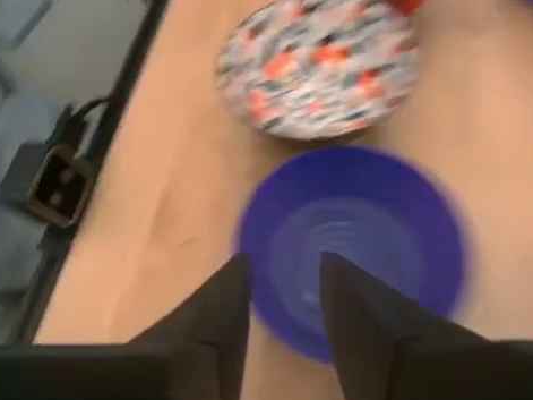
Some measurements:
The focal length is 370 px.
<question>If the blue bowl at (x=347, y=203) swapped spots with whatever lies at the centre of the frame, would the blue bowl at (x=347, y=203) head left or right?</question>
<answer>left</answer>
<question>If the image is split into two equal columns numbered 0 and 1 from the right, which holds the blue bowl at (x=347, y=203), column 1 or column 0?</question>
<answer>column 0</answer>
